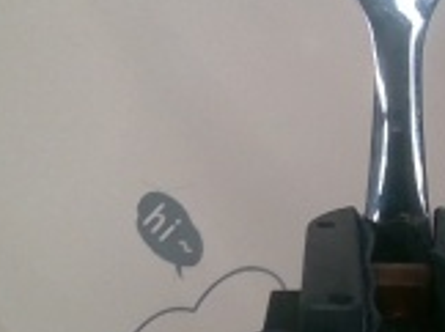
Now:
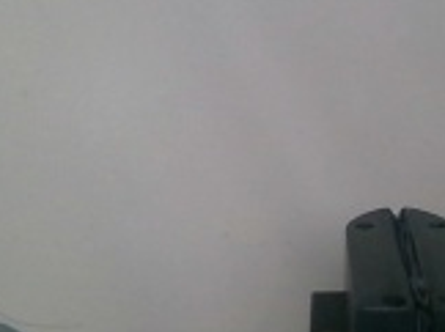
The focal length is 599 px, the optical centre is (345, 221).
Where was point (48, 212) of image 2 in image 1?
[165, 132]
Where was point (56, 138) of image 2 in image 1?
[159, 94]
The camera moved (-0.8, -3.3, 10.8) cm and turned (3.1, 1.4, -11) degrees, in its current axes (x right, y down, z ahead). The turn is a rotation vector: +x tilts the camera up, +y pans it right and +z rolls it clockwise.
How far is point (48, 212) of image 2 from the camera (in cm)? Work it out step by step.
In image 1: (165, 132)
Lens distortion: small
Without the rotation = (165, 132) rotated by (-3.1, -1.4, 11) degrees = (168, 130)
Disparity in x = 168 - 48 = 120 px
Pixels from centre = 168 - 345 = -177 px
Depth = (focal length · move right - pixels from centre · move ahead) / disparity = (599 · (-0.8) - (-177) · 10.8) / 120 = (-479.2 - (-1911.6)) / 120 = 1432.4 / 120 = 11.9 cm
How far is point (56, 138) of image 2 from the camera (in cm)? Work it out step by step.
In image 1: (159, 94)
Lens distortion: small
Without the rotation = (159, 94) rotated by (-3.1, -1.4, 11) degrees = (170, 92)
Disparity in x = 170 - 56 = 114 px
Pixels from centre = 170 - 345 = -175 px
Depth = (focal length · move right - pixels from centre · move ahead) / disparity = (599 · (-0.8) - (-175) · 10.8) / 114 = (-479.2 - (-1890)) / 114 = 1410.8 / 114 = 12.4 cm
